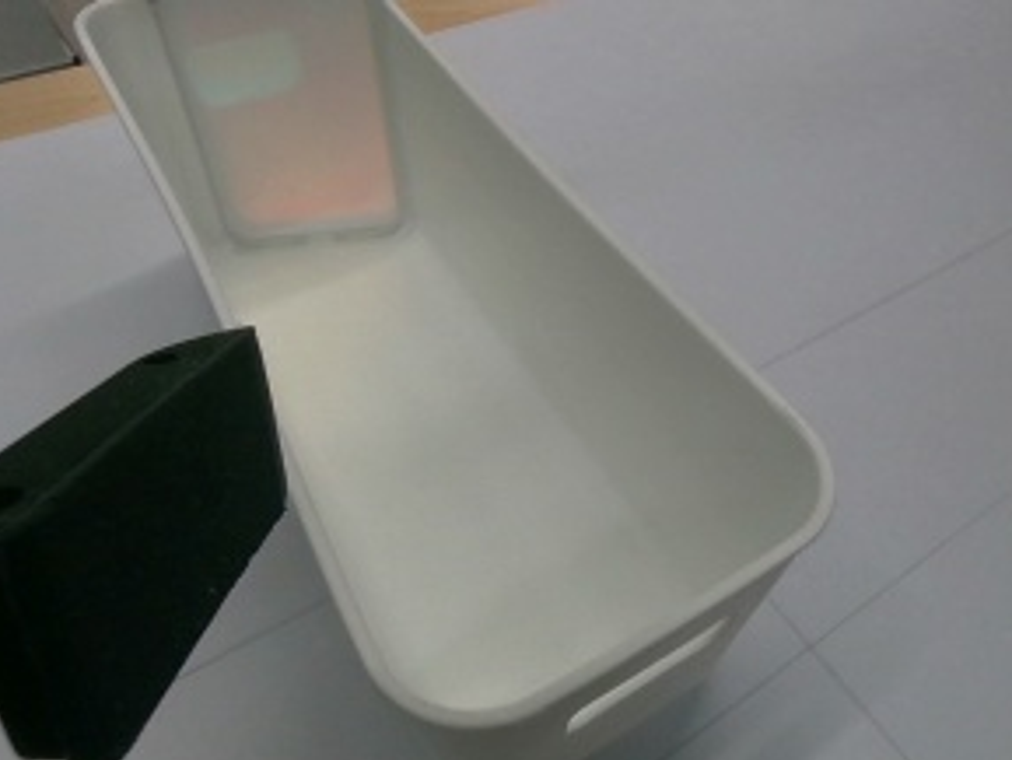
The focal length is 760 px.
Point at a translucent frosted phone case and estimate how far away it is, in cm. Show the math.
Location: (274, 57)
Edges: (193, 126), (384, 99)
Span in the image = sqrt((384 - 193)^2 + (126 - 99)^2) = 193 px
Physical span: about 7.2 cm
Distance from the camera = focal length * physical span / span in the image = 760 * 7.2 / 193 = 28.4 cm
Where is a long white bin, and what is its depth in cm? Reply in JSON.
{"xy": [562, 481], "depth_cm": 25.8}
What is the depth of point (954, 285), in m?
0.335
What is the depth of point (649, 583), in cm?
23.7
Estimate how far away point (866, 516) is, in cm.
25.9
